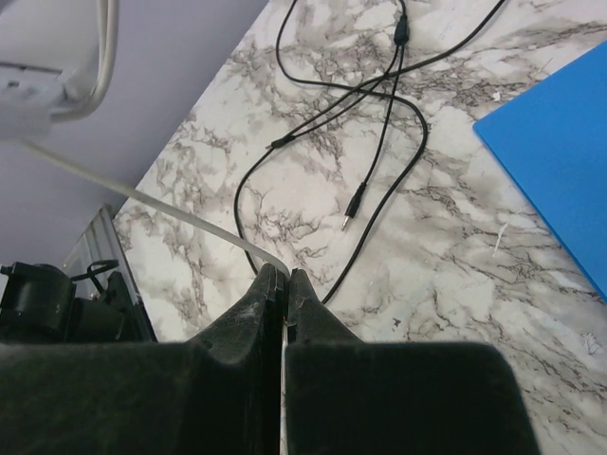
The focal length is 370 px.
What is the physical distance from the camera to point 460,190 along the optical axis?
0.283m

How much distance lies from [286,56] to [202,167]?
0.632 feet

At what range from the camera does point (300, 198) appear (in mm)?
384

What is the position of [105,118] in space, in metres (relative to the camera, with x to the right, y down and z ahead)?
(-0.333, -0.186, 0.611)

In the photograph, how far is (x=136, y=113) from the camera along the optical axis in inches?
24.86

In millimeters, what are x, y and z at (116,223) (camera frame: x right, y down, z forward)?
(-325, -12, 632)

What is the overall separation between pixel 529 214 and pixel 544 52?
0.137m

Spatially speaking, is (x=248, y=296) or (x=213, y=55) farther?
(x=213, y=55)

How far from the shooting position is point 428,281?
27.1cm

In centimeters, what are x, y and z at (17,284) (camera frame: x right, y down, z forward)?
(-30.2, 5.7, 38.3)

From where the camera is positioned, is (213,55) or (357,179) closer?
(357,179)

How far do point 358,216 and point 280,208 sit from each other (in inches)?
3.95

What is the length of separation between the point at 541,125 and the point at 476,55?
0.101 meters

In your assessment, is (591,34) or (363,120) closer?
(591,34)

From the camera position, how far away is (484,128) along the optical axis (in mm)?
286

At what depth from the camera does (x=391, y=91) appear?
0.366m

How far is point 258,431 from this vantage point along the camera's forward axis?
0.236 feet

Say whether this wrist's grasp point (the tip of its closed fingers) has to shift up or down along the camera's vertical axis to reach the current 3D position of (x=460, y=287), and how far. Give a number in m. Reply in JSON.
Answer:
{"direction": "down", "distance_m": 0.020}

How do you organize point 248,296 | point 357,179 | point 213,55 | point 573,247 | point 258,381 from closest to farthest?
point 258,381 < point 248,296 < point 573,247 < point 357,179 < point 213,55

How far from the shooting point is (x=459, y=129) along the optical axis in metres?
0.303

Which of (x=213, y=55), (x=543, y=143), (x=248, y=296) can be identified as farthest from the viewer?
(x=213, y=55)

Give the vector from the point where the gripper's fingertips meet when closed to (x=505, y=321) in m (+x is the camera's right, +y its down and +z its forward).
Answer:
(0.130, 0.038, 0.082)

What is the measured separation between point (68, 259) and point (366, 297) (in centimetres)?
63.7

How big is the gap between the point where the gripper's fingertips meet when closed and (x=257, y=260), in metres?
0.243

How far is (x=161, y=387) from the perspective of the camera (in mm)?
35

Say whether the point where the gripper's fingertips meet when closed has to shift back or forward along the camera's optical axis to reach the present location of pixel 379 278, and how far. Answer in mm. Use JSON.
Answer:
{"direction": "forward", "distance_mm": 146}

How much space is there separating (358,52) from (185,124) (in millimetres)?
327
